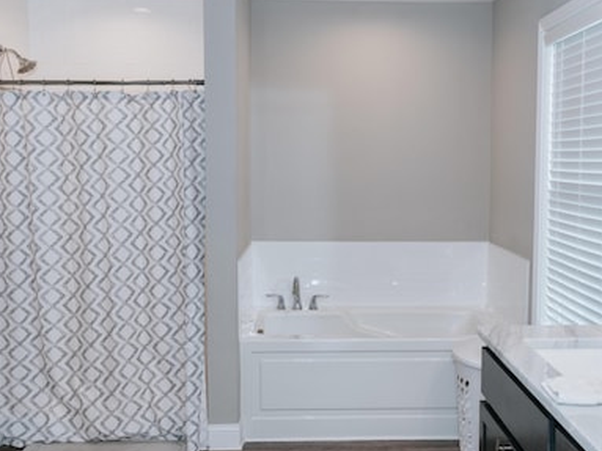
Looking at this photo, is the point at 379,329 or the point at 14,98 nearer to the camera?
the point at 14,98

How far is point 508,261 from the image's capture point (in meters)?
4.14

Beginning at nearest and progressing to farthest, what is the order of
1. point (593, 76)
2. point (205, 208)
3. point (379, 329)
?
point (593, 76), point (205, 208), point (379, 329)

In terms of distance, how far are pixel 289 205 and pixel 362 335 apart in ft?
3.00

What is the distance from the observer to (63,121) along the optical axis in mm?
3836

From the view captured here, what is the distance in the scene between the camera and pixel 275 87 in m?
4.56

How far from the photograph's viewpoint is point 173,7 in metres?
4.58

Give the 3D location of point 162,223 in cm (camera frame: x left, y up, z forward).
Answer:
(70, 1, 385)

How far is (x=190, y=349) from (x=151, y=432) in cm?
51

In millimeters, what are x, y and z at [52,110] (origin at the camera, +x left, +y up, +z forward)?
(1239, 575, 3837)

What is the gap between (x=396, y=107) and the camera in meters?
4.60

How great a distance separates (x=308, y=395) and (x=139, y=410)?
88 cm

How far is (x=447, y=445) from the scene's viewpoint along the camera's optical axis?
388 centimetres

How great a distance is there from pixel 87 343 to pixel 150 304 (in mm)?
382

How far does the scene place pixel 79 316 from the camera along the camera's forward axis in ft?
12.9

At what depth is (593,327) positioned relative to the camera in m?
2.48

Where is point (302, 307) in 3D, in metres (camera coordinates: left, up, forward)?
(-0.01, -0.50, 4.61)

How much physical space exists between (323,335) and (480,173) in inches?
55.3

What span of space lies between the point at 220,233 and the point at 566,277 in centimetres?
167

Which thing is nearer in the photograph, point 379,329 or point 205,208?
point 205,208

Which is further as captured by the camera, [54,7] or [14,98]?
[54,7]

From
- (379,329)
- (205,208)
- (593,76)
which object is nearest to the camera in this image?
(593,76)

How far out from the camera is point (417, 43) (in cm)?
457
